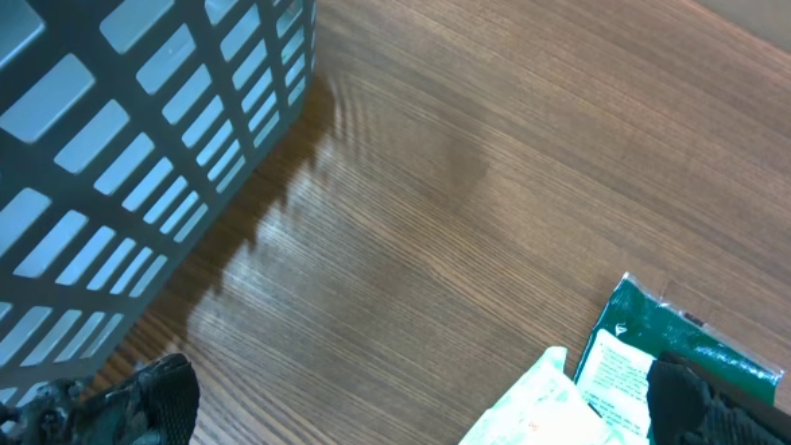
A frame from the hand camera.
### What's the range from the camera to the pale green packet at (559,411)?
27.9cm.

### The pale green packet at (559,411) — how much sideways and how much up or down to line up?
8.6cm to the right and 15.9cm down.

